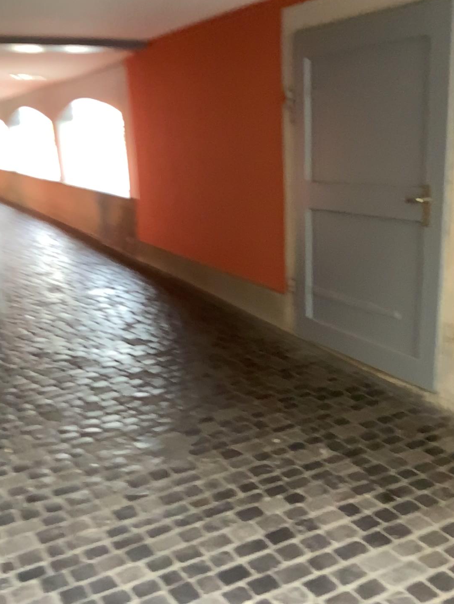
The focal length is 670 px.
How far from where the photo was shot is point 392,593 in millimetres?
2023

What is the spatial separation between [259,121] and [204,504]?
2.82 m

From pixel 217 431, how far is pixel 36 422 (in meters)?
0.90

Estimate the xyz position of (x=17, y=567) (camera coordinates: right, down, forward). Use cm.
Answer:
(-69, 88, 221)

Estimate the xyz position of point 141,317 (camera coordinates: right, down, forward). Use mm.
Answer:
(-622, 115, 4915)

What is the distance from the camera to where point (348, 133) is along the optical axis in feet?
12.0

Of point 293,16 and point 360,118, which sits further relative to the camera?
point 293,16

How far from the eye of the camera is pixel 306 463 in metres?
2.83

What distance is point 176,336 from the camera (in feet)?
14.7

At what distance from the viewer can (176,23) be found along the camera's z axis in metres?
5.03

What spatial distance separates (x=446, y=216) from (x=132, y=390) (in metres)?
1.85

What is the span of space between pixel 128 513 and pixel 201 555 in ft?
1.26

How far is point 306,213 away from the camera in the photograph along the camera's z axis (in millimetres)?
4148

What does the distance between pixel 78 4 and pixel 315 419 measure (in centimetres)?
286

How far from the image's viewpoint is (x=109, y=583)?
212 centimetres

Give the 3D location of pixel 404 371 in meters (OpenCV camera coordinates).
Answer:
(0.95, 0.37, 3.52)

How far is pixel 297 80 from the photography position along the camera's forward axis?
3998 millimetres

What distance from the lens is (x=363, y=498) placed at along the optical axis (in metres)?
2.54

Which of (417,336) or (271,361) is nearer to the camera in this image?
(417,336)

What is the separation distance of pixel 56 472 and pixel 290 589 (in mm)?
1194
